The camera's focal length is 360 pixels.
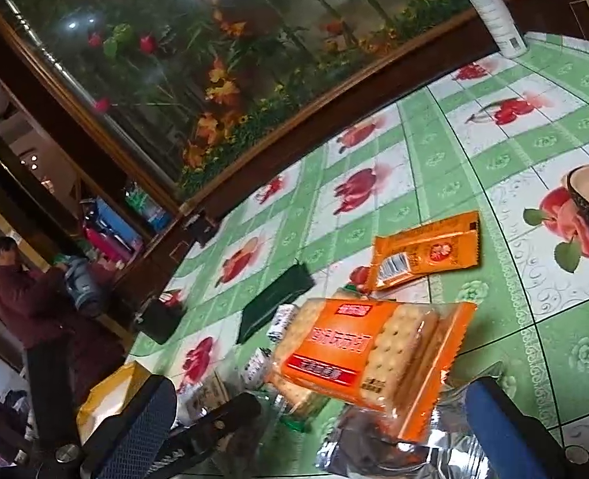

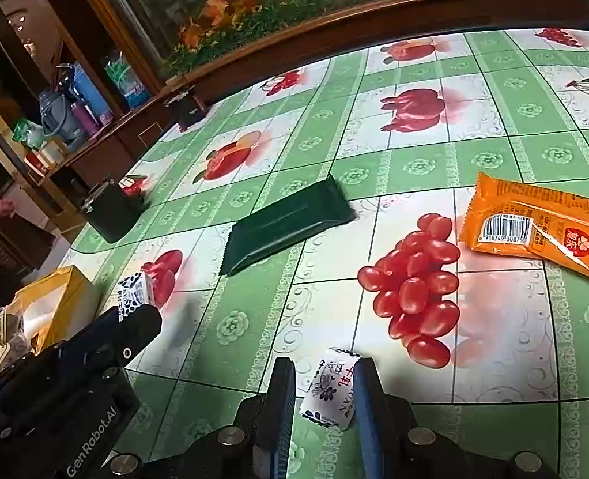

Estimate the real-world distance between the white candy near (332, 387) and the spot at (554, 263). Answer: Approx. 12.7 centimeters.
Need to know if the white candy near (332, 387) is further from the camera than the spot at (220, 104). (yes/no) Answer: No.
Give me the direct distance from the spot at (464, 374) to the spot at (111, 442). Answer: Approx. 14.2 centimeters.
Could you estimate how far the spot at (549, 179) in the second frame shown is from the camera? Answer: Approx. 17.9 centimeters.
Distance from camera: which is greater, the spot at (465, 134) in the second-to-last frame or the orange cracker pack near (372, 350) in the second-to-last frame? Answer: The spot at (465, 134) in the second-to-last frame.
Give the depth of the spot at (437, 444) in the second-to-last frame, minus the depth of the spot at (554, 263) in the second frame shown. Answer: -2.4 centimeters.
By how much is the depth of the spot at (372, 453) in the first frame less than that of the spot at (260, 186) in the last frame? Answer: 17.0 centimeters.
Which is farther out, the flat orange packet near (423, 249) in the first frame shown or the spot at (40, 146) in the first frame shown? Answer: The spot at (40, 146) in the first frame shown.
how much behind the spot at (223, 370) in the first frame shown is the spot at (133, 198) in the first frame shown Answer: Approx. 127.5 centimeters.
